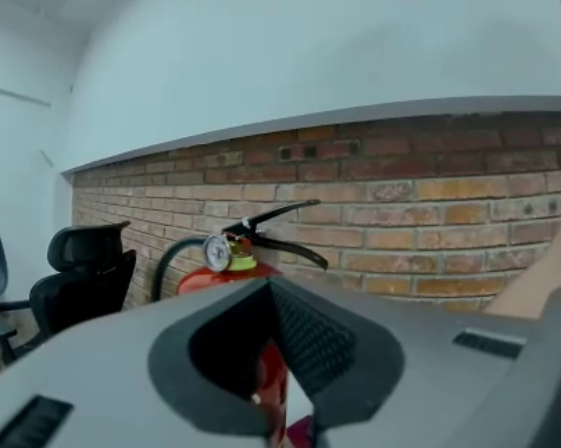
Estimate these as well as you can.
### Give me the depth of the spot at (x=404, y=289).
50.0 cm

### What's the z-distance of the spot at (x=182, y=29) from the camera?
56.0 cm

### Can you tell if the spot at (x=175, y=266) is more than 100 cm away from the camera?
no

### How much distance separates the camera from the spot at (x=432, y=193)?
45.0 cm

